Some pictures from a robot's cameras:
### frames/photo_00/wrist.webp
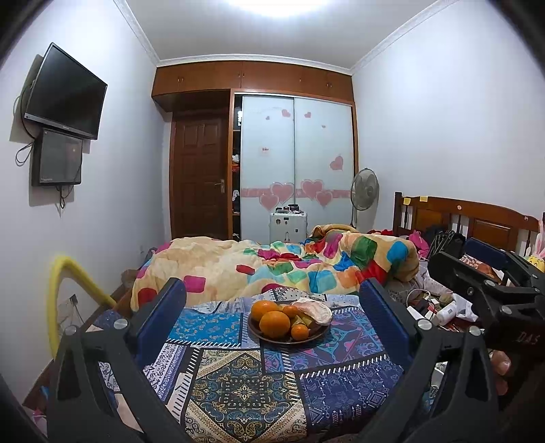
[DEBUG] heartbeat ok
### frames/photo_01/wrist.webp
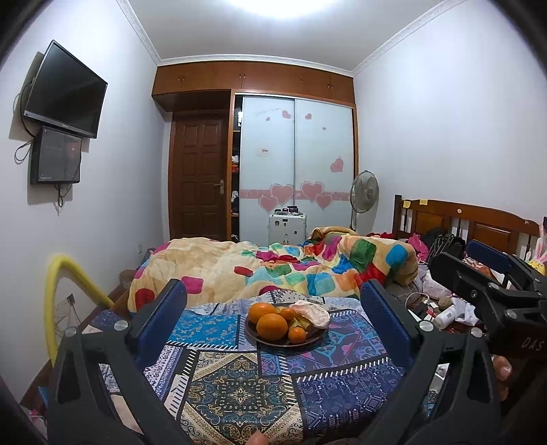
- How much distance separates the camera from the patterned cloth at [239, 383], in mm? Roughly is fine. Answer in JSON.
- {"answer_mm": 279}
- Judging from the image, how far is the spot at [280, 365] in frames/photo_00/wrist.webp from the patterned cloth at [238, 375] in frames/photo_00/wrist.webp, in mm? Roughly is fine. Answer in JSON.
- {"answer_mm": 80}
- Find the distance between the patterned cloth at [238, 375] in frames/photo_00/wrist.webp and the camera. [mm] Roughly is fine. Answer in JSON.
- {"answer_mm": 296}
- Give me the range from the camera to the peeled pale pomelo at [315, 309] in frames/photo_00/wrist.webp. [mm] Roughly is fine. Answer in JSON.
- {"answer_mm": 436}
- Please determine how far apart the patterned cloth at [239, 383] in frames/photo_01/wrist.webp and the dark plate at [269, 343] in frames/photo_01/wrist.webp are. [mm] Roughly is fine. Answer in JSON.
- {"answer_mm": 111}
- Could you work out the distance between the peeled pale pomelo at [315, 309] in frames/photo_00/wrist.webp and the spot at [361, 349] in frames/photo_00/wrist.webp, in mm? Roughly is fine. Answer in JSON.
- {"answer_mm": 141}
